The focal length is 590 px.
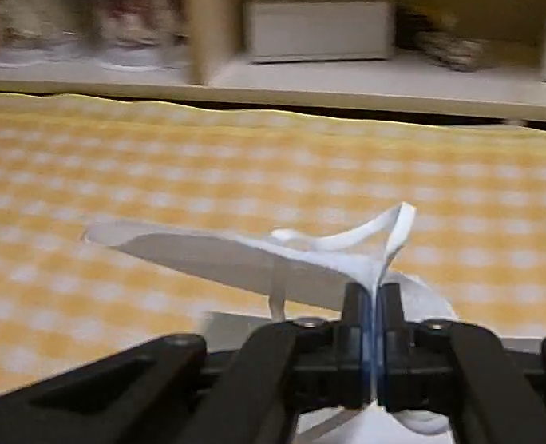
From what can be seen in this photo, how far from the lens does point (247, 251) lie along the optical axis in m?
0.148

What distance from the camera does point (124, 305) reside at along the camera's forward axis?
43.5 cm

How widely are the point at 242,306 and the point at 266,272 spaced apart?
0.934 feet

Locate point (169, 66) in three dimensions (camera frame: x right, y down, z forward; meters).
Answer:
(-0.133, -0.190, 0.719)

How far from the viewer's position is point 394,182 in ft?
1.736

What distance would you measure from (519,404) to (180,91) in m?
0.647

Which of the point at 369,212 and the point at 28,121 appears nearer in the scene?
the point at 369,212

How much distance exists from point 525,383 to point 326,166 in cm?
48.7

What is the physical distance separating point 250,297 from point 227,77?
13.30 inches

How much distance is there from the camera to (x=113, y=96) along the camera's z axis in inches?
27.70

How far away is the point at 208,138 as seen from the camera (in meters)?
0.608

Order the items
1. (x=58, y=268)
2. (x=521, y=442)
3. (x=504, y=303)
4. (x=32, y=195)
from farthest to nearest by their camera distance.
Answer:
1. (x=32, y=195)
2. (x=58, y=268)
3. (x=504, y=303)
4. (x=521, y=442)

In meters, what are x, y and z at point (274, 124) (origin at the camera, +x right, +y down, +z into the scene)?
(0.001, -0.102, 0.617)

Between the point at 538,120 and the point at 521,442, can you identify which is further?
the point at 538,120

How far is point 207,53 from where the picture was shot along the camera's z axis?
65.7 centimetres

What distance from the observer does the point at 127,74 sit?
714 millimetres

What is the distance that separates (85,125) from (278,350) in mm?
604

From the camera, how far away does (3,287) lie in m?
0.447

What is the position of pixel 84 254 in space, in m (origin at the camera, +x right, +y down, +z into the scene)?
(-0.158, 0.029, 0.478)

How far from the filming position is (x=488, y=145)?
56.3cm

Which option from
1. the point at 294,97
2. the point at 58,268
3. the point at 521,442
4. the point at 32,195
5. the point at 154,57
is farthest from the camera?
the point at 154,57

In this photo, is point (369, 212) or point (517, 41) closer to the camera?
point (369, 212)

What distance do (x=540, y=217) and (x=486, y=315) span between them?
0.127 metres
